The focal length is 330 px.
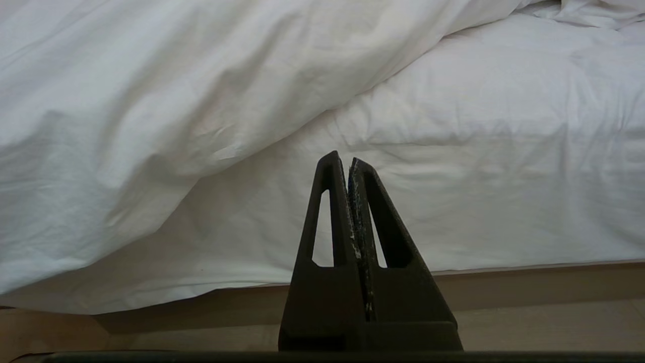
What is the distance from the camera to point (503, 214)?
1.382 ft

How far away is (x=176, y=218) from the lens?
409 mm

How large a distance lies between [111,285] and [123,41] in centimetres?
33.3

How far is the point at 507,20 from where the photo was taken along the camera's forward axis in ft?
1.701

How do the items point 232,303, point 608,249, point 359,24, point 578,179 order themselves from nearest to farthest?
point 359,24
point 578,179
point 608,249
point 232,303

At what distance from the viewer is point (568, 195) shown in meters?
0.403

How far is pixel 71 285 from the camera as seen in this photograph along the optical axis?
40.7 cm

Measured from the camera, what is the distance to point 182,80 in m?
0.241

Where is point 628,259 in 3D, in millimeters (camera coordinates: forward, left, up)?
(484, -455, -115)

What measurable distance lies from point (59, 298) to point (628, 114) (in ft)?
2.328

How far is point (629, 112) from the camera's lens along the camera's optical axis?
14.31 inches

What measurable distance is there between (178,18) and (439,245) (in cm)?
40.1

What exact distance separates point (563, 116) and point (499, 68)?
9.0 centimetres

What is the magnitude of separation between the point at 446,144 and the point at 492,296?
474 millimetres

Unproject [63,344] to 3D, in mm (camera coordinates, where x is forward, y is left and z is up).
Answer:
(706, 562, -351)

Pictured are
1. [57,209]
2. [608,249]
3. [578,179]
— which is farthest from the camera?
[608,249]

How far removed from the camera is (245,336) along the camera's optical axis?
69.3cm

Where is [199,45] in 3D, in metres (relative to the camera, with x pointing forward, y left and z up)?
(0.249, 0.094, 0.105)

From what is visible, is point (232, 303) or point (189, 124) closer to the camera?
point (189, 124)

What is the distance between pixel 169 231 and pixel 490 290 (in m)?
0.614

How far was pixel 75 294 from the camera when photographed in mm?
415

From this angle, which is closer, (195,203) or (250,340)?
(195,203)

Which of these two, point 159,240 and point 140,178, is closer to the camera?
point 140,178
